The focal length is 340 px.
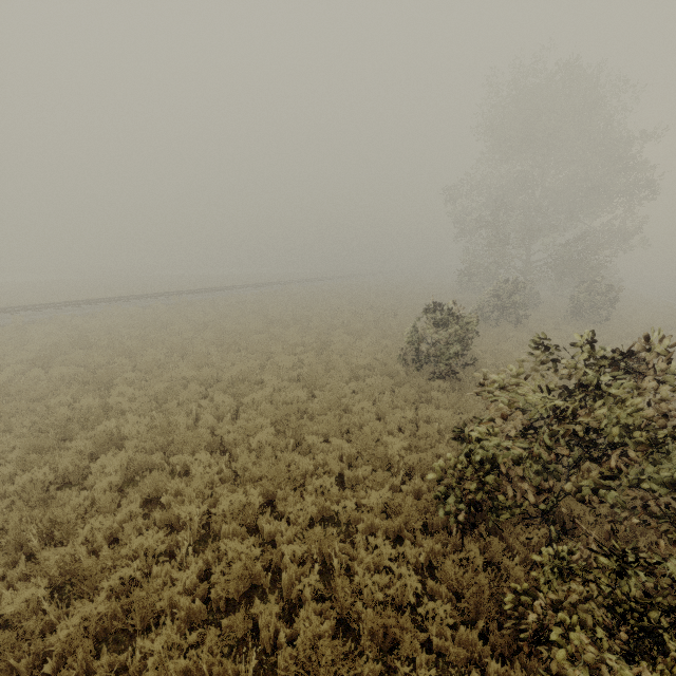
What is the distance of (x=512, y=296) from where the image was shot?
66.3 feet

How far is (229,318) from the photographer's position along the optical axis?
22.2 meters

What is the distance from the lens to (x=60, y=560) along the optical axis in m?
4.93

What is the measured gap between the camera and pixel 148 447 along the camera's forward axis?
7984 millimetres

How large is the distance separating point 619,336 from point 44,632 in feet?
77.7

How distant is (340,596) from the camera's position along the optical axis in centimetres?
447

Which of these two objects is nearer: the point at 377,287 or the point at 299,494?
the point at 299,494

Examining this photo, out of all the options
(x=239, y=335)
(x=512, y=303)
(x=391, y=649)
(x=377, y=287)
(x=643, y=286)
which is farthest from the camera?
(x=643, y=286)

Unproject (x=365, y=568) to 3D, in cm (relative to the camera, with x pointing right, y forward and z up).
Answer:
(43, 513, -350)

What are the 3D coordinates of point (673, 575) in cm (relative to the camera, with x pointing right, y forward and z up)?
(306, 309, -217)

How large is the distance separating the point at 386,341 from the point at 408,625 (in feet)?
42.5

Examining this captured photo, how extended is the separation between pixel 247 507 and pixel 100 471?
11.4 feet

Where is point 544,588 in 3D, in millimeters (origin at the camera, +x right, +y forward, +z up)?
(2373, 3885, -2883)

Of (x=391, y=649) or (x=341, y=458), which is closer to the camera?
(x=391, y=649)

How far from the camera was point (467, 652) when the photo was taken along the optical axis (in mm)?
4172

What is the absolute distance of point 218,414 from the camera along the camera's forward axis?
31.4ft

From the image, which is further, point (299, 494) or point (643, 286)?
point (643, 286)

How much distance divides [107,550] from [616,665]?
631 cm

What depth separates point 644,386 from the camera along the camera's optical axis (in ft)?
13.6

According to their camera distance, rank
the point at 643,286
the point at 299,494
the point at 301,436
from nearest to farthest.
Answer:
1. the point at 299,494
2. the point at 301,436
3. the point at 643,286
